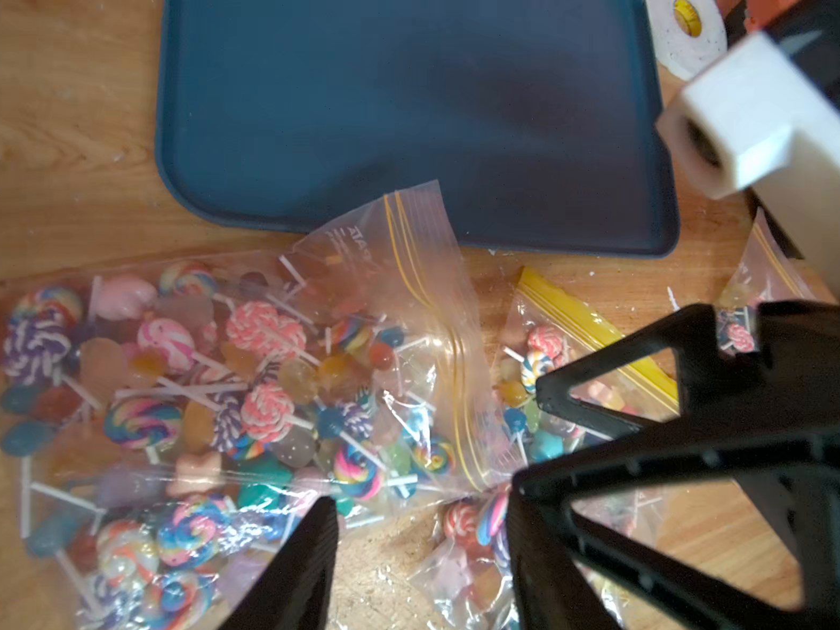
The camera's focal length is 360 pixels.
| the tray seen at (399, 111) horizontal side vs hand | left |
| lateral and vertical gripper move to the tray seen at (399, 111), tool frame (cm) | left 1.2, up 9.0 |
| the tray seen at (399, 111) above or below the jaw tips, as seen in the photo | above |
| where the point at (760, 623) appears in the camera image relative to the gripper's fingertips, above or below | below |
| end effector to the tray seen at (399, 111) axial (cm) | 20.9 |
